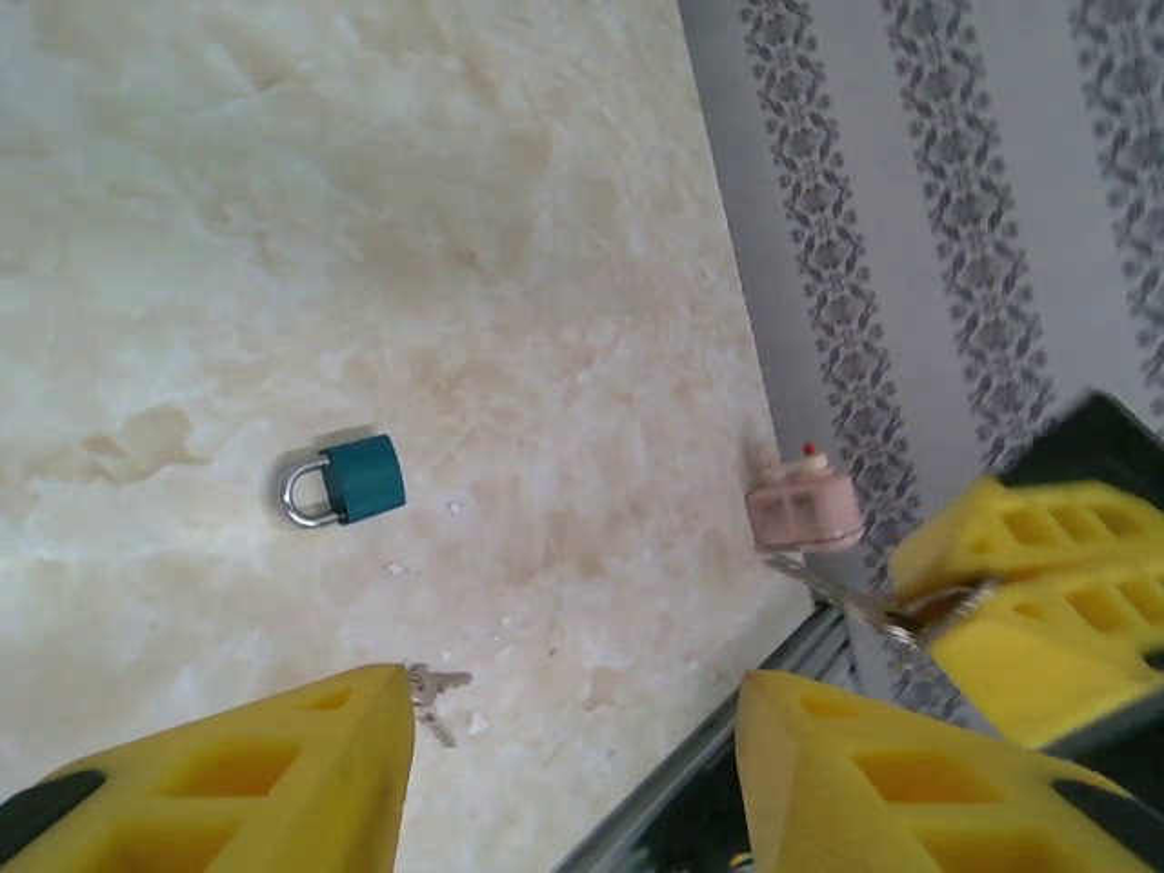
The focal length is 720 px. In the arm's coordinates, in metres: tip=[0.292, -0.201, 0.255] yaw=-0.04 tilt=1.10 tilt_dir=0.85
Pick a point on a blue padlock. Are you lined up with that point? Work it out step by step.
Blue padlock: at (361, 471)
Where the gripper would land if it went straight down: (23, 679)
Error right in the picture ≈ 0.110 m
Error up in the picture ≈ 0.092 m
Picture right, in the arm's axes = (cos(yaw), sin(yaw)) = (cos(-0.04), sin(-0.04)) = (0.999, -0.040)
Picture up, in the arm's axes = (-sin(yaw), cos(yaw)) = (0.040, 0.999)
Move = error right * picture right + error up * picture up = 0.110 * (0.999, -0.040) + 0.092 * (0.040, 0.999) = (0.114, 0.088) m
Target = tip + move = (0.292, -0.201) + (0.114, 0.088) = (0.406, -0.113) m
Distance to move = sqrt(0.114^2 + 0.088^2) = 0.144 m
Lined up (within 0.02 m)? 0.144 >= 0.02, so no
